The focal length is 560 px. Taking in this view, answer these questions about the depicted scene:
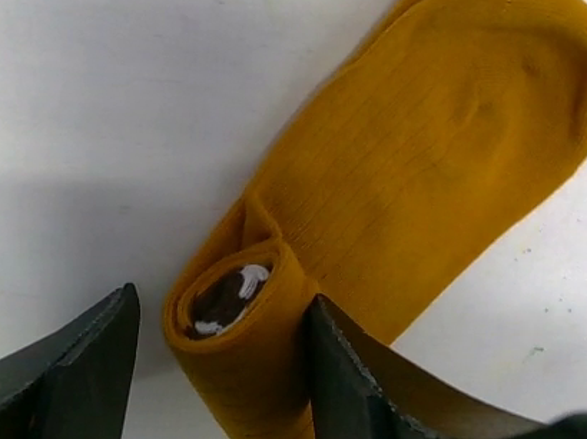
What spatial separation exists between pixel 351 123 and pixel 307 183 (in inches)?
0.80

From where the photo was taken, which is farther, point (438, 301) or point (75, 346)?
point (438, 301)

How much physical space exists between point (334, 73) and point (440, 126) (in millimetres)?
36

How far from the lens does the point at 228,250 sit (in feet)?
0.497

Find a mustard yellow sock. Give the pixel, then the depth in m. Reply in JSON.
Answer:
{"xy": [460, 133], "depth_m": 0.170}

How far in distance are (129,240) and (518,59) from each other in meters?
0.123

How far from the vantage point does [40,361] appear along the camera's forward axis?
0.090 metres

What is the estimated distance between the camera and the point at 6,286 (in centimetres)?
13.5

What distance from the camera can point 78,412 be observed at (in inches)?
3.72

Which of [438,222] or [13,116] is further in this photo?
[438,222]

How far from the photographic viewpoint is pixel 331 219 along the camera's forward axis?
162mm

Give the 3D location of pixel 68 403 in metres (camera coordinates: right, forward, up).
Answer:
(-0.037, 0.089, -0.031)

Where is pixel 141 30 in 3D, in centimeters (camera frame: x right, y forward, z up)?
(-3.5, 12.9, 4.4)

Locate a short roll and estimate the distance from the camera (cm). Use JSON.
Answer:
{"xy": [234, 321], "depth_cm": 13.4}

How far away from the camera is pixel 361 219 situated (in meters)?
0.166

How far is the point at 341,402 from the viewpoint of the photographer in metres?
0.097

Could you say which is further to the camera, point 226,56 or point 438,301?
point 438,301

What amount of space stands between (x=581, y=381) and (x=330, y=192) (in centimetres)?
16.4

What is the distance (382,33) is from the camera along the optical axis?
15.2 cm
